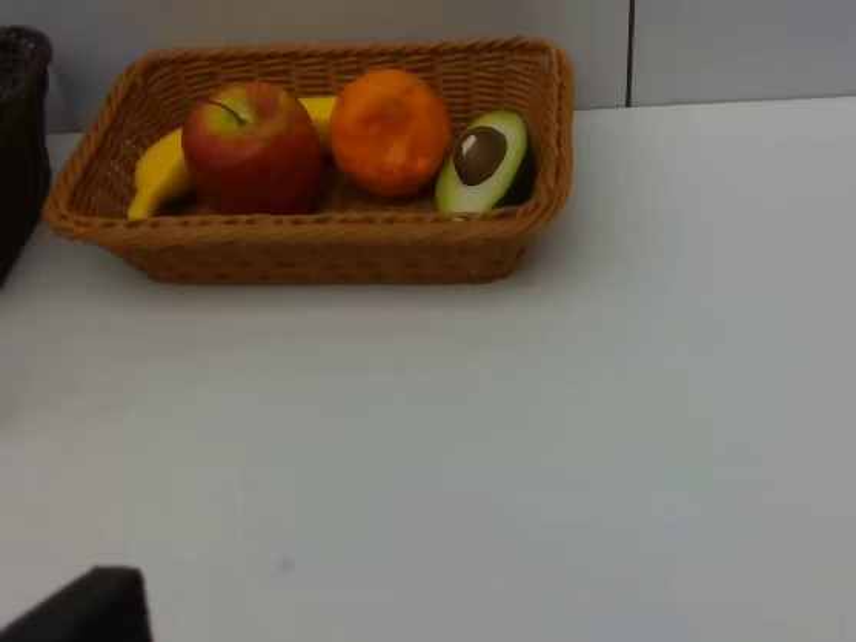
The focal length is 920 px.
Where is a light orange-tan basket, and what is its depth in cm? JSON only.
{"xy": [308, 254], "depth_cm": 52.0}
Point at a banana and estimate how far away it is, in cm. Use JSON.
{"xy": [154, 174], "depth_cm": 55.6}
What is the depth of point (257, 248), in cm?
51.2
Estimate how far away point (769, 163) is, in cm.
60.5
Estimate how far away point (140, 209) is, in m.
0.55
